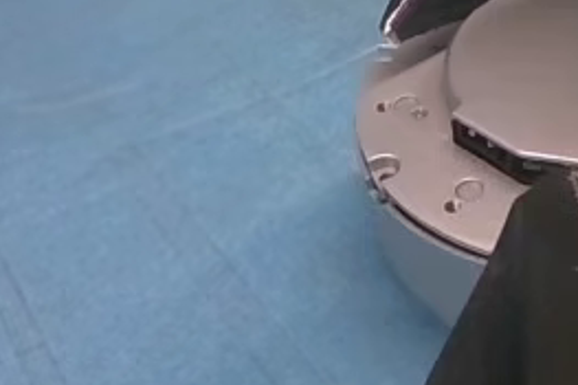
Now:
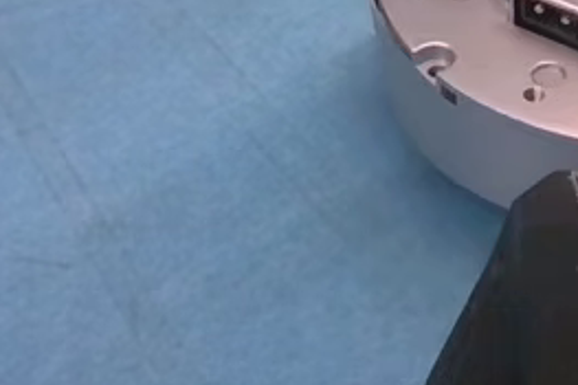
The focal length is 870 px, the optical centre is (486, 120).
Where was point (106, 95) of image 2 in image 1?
[107, 309]
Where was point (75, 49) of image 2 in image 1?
[77, 255]
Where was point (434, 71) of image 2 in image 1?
moved
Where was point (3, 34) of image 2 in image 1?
[6, 238]
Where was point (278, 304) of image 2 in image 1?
out of view
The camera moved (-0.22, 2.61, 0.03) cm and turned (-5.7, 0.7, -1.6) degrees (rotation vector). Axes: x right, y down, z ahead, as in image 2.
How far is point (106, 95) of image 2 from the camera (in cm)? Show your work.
Same point in image 1: (107, 309)
Lens distortion: small
With the camera's turn undone = (107, 309) rotated by (5.7, -0.7, 1.6) degrees = (97, 210)
Disparity in y = 210 - 95 = 115 px
Pixels from centre = 210 - 120 = 90 px
Depth = (focal length * move down - pixels from centre * move ahead) / disparity = (870 * 2.61 - 90 * 0.03) / 115 = (2270.7 - 2.7) / 115 = 2268 / 115 = 19.7 cm
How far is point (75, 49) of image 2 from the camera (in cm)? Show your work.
Same point in image 1: (77, 255)
Lens distortion: small
With the camera's turn undone = (77, 255) rotated by (5.7, -0.7, 1.6) degrees = (66, 156)
Disparity in y = 156 - 49 = 107 px
Pixels from centre = 156 - 120 = 36 px
Depth = (focal length * move down - pixels from centre * move ahead) / disparity = (870 * 2.61 - 36 * 0.03) / 107 = (2270.7 - 1.08) / 107 = 2269.62 / 107 = 21.2 cm
